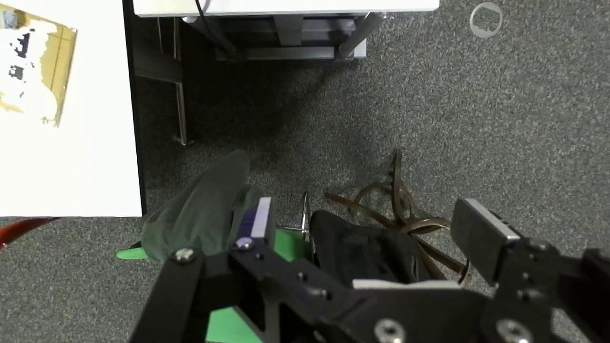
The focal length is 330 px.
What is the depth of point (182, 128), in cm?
130.9
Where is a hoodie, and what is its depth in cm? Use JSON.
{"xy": [205, 214], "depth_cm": 74.6}
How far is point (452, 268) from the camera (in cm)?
101.0
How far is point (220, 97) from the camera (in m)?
1.40
